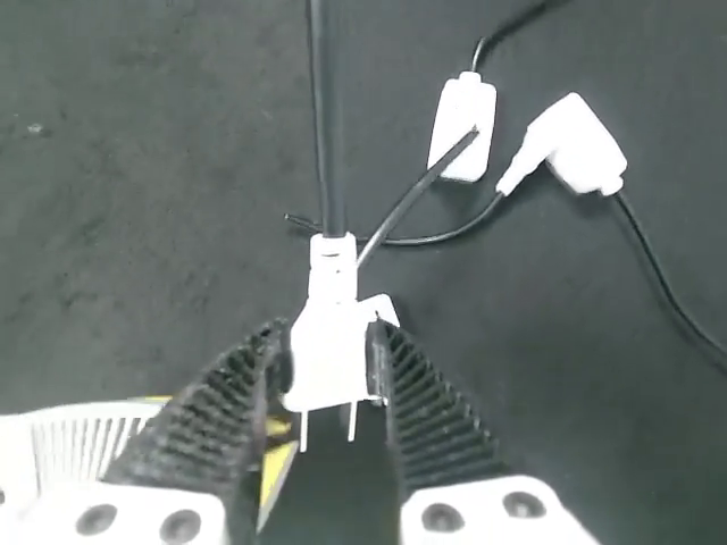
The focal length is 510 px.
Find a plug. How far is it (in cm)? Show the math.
Location: (468, 99)
Edge pixels: (454, 179), (472, 71)
Span in pixels = √((472 - 454)² + (179 - 71)²) = 109 px
Actual span ≈ 6.1 cm
Depth = focal length × actual span / span in pixels = 510 × 6.1 / 109 = 28.5 cm
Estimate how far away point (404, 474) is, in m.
0.086
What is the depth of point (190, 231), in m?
0.283
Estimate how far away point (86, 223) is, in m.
0.282
